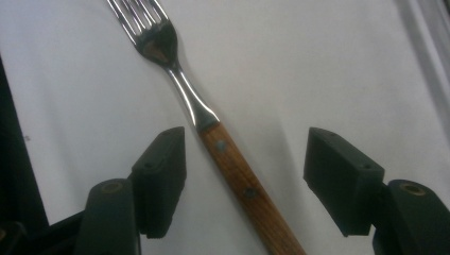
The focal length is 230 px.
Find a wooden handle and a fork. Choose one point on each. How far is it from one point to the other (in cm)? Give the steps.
Wooden handle: at (275, 234), depth ≈ 11.4 cm
Fork: at (144, 20), depth ≈ 12.7 cm
Gap across the image ≈ 13.1 cm
Depth gap = 12.7 - 11.4 = 1.3 cm
Total distance = √(gap across the image² + depth gap²) = √(13.1² + 1.3²) = 13.2 cm
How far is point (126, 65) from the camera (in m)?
0.126
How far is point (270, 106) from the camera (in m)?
0.126
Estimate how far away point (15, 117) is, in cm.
12.5
